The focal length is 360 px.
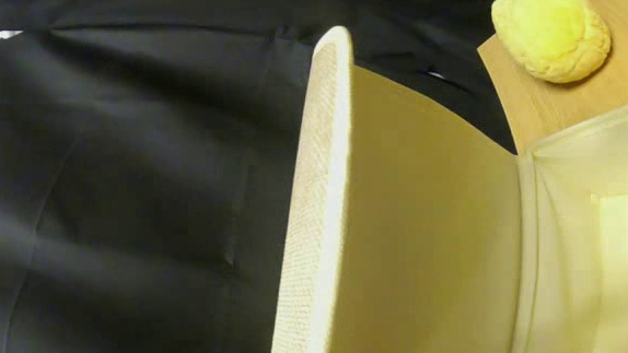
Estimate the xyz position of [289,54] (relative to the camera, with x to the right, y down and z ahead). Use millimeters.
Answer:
(-52, -344, 832)

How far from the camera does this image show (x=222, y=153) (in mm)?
700

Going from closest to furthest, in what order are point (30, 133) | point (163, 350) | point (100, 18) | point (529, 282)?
point (529, 282) → point (163, 350) → point (30, 133) → point (100, 18)

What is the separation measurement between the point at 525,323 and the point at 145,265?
0.567 m

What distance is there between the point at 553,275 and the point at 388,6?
0.777m

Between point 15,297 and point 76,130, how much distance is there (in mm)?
410

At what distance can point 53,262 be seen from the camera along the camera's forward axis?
0.502m

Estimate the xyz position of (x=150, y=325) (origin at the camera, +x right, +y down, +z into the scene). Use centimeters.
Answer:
(-27.2, 27.3, 49.8)

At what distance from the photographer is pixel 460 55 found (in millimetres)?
846

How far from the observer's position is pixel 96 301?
0.491 meters

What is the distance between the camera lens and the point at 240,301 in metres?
0.564

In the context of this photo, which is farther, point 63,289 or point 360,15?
point 360,15

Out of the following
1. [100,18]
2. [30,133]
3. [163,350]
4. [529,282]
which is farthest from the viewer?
[100,18]

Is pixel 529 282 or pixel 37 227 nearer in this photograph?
pixel 529 282

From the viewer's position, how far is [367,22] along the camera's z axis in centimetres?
81.7

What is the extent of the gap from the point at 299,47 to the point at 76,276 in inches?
29.40

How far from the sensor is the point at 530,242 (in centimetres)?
26.1

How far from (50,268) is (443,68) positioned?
3.365 ft

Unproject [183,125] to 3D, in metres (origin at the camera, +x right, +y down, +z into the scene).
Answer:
(-0.265, -0.130, 0.710)

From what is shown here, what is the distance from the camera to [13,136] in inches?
23.80

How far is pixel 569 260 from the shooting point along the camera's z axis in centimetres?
25.7

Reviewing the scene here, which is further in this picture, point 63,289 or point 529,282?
point 63,289

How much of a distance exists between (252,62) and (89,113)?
0.391m
